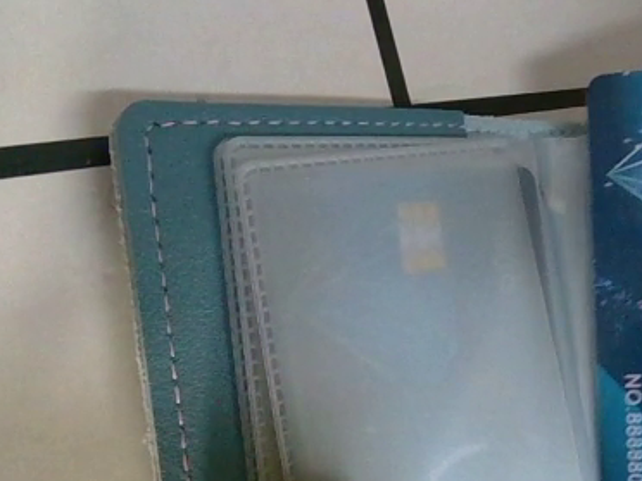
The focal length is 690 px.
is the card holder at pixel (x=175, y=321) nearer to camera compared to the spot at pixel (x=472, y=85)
yes
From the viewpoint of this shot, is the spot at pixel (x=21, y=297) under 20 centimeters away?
yes
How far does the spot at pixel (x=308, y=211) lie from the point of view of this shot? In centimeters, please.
9.7
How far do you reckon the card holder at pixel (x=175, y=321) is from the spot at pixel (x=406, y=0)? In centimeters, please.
7.4
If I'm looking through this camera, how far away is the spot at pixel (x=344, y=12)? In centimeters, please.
11.7
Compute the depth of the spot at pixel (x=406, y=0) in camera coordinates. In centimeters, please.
12.5
